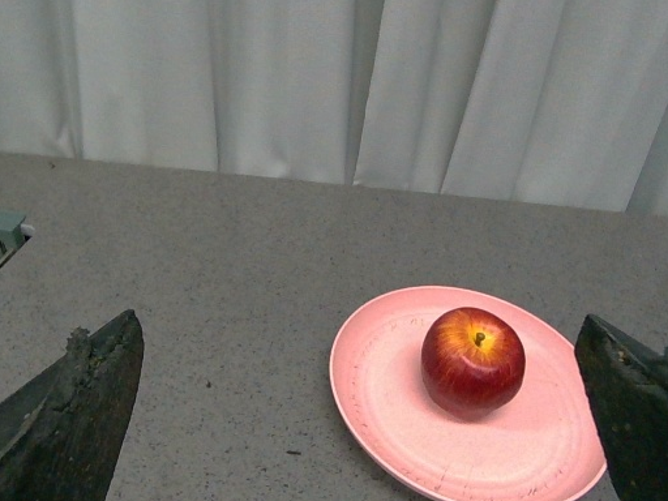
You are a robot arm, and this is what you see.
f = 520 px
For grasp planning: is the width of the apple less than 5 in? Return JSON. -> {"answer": true}
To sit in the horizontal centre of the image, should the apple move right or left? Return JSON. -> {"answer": "left"}
